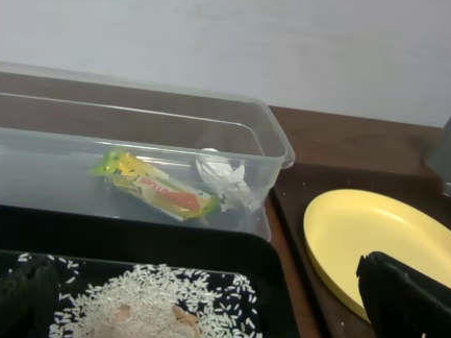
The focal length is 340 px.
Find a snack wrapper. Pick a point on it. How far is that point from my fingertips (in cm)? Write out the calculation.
Where the fingertips would meet: pixel (202, 272), depth ≈ 9.5 cm
Snack wrapper: pixel (183, 202), depth ≈ 29.0 cm
Forward = object depth − fingertip depth = 29.0 − 9.5 = 19.5 cm
Right of the fingertips ≈ -1.8 cm
Down from the fingertips ≈ 0.9 cm
Straight-line distance = √(forward² + right² + down²) = √(19.5² + (-1.8)² + 0.9²) = 19.6 cm
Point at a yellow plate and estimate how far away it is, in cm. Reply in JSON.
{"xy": [359, 223], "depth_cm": 37.8}
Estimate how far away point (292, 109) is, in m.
0.649
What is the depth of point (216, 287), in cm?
27.9
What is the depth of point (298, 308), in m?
0.278
